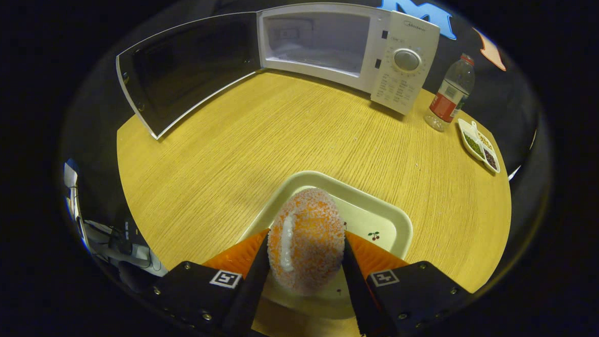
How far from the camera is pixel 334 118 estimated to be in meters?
0.246

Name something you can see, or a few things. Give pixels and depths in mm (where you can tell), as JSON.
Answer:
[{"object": "orange sugar-coated bun", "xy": [306, 239], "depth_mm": 101}, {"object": "small divided dish", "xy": [479, 144]}, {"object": "pale square plate", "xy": [384, 221], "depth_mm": 149}, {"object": "water bottle", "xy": [448, 96]}, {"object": "white microwave", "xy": [344, 48]}]

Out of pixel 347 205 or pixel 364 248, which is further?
pixel 347 205

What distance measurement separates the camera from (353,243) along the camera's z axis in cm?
11.4

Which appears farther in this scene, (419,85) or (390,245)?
(419,85)

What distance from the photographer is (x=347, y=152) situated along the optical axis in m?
0.204

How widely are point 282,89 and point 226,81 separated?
0.439 ft

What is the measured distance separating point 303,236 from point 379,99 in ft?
0.917

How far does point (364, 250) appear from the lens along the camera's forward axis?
101mm

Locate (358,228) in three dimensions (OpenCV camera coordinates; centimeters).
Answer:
(6.0, 6.9, 14.7)

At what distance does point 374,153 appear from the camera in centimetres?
20.3

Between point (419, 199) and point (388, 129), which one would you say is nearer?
point (419, 199)

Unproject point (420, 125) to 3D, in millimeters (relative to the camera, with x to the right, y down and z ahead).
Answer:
(239, -98, 247)

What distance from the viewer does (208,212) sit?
15.7 cm

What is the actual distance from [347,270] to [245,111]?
289 millimetres

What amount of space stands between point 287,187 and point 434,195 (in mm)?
195

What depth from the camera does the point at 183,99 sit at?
0.224 metres

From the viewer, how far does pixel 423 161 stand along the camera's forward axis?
0.195 m
